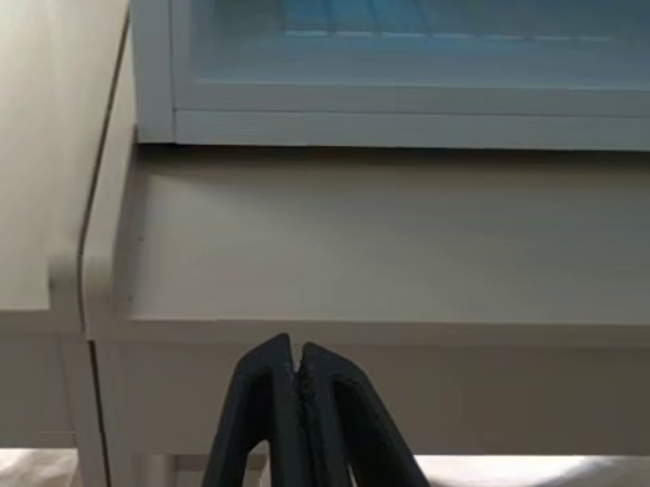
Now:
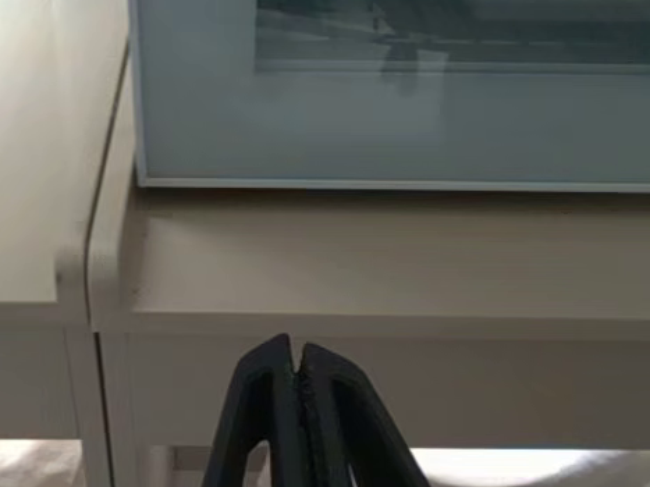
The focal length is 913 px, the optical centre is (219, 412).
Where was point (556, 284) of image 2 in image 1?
[563, 288]
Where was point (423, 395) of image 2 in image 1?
[427, 402]
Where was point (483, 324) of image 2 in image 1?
[489, 330]
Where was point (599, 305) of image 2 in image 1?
[608, 309]
